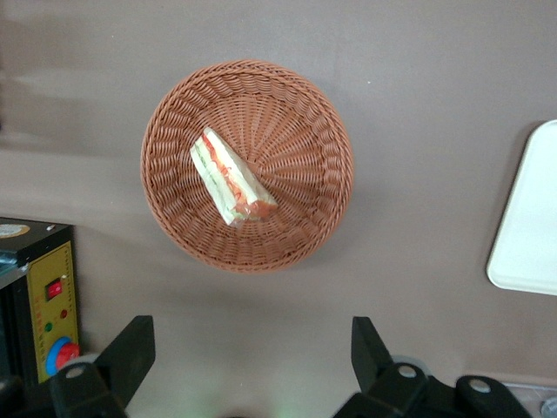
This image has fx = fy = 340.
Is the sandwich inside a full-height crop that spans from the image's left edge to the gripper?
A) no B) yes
B) yes

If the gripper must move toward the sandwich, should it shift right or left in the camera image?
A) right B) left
B) left

